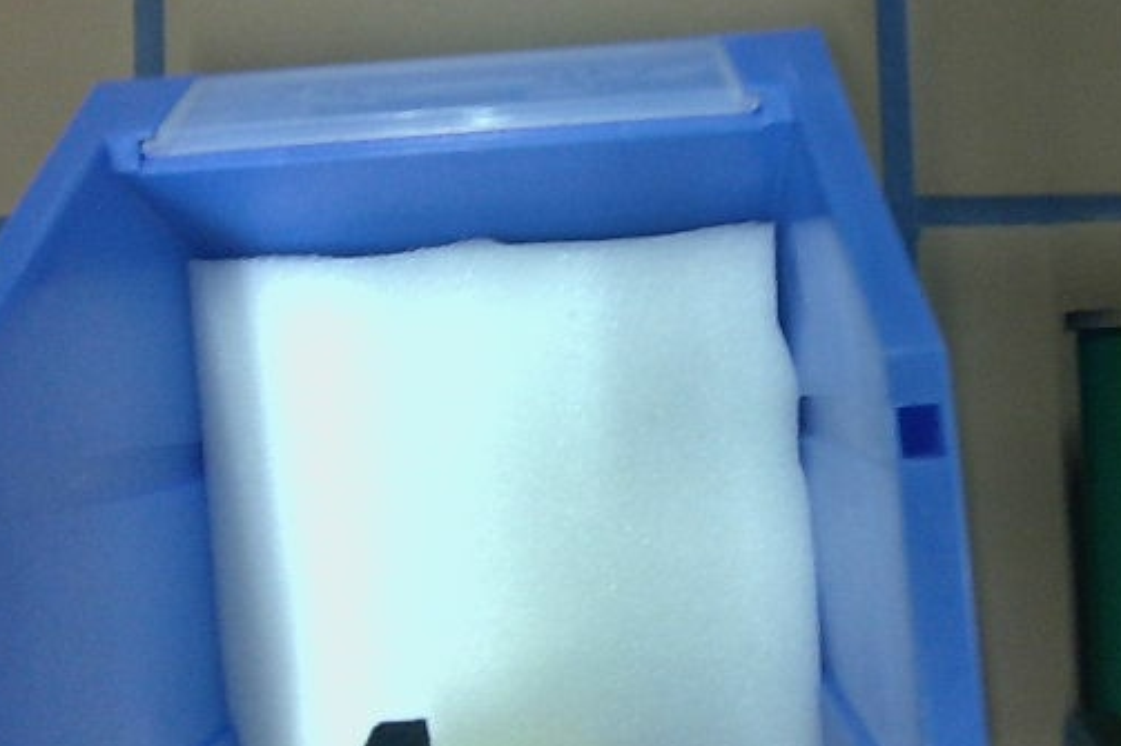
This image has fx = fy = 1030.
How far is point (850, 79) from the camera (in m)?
0.331
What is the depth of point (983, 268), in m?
0.329
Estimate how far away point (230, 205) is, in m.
0.278
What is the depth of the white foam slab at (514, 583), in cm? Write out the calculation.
True span ~ 16.5 cm
Opposite edges: (221, 608), (810, 558)
Span in pixels = sqrt((810 - 221)**2 + (608 - 558)**2) = 591 px
Distance = focal length * true span / span in pixels = 1030 * 16.5 / 591 = 28.8 cm
